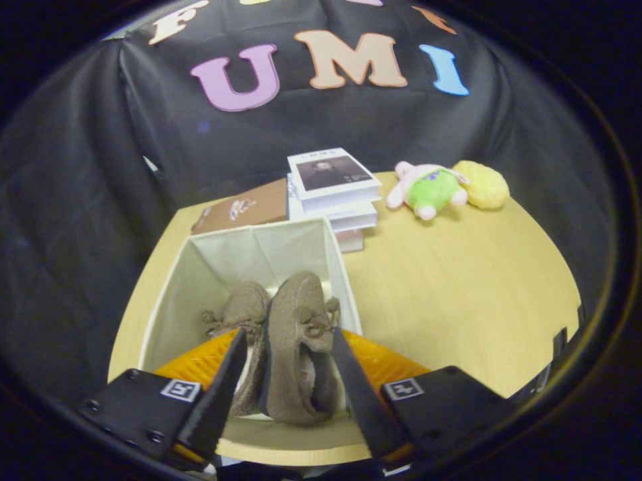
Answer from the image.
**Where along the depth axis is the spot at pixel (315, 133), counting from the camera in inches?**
28 inches

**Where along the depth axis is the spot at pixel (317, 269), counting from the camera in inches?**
13 inches

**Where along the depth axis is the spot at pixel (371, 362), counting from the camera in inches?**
4 inches

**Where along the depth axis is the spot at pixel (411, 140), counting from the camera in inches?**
28 inches

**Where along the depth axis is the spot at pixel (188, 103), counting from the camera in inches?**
21 inches

